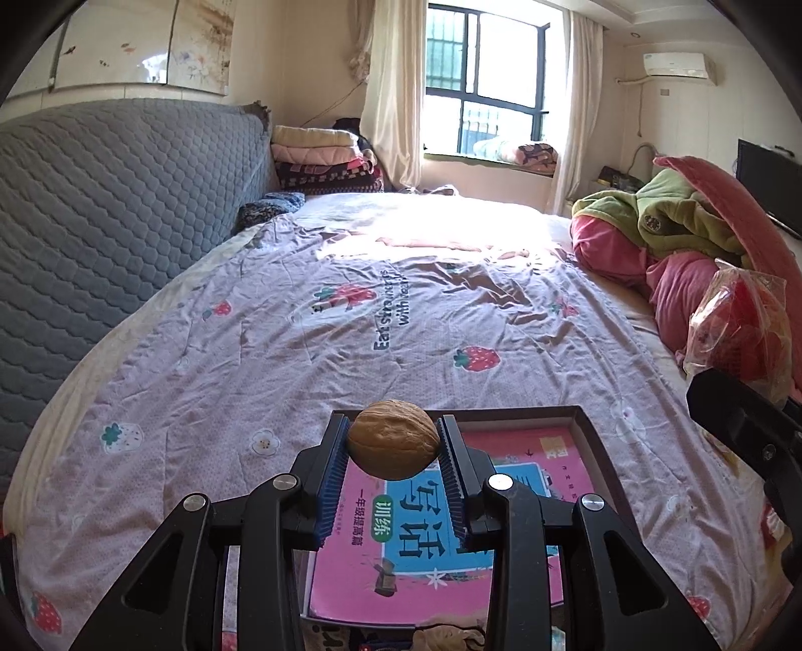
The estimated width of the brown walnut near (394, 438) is 3.2 centimetres.
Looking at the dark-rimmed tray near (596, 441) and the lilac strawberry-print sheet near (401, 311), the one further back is the lilac strawberry-print sheet.
